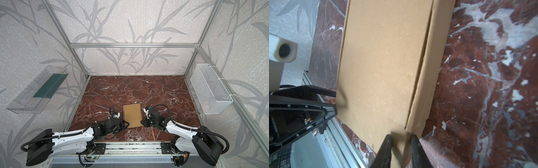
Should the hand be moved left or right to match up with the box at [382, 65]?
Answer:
Left
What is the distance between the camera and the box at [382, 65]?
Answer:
Roughly 10.2 centimetres
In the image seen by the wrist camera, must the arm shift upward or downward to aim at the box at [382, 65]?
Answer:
Up
